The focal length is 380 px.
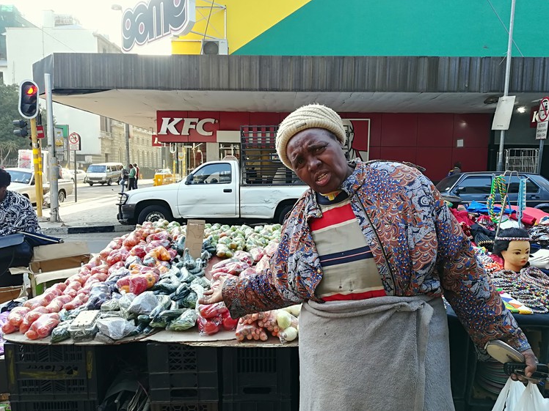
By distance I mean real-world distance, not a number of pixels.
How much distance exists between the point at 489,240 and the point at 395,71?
7.99 metres

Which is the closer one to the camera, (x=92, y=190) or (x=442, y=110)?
(x=442, y=110)

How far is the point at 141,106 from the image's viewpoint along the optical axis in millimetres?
14391

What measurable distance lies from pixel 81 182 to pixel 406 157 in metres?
31.3

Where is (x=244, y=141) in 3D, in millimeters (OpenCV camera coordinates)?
(-763, -1640, 9750)

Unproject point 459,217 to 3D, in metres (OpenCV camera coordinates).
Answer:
(2.38, 0.16, 4.88)

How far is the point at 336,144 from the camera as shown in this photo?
1.53m

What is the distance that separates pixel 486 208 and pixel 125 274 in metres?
5.38

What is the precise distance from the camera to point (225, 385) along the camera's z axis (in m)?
2.47

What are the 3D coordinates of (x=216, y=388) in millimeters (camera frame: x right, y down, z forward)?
(-370, 1180, 2441)

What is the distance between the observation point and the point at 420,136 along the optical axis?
1499cm

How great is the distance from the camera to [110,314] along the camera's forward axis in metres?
2.63

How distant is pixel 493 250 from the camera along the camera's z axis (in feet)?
11.0

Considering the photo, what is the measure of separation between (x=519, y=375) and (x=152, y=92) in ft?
38.4

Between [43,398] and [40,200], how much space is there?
37.5 feet

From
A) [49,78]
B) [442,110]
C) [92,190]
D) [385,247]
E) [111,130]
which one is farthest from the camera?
[111,130]

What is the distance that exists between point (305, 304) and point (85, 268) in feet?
9.98

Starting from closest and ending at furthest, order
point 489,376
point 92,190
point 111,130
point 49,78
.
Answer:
point 489,376 < point 49,78 < point 92,190 < point 111,130

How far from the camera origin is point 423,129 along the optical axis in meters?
15.0

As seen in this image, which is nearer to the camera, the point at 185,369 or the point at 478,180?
the point at 185,369

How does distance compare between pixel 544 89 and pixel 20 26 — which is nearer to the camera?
pixel 544 89

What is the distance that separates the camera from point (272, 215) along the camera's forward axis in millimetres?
9445

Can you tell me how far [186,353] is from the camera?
244cm
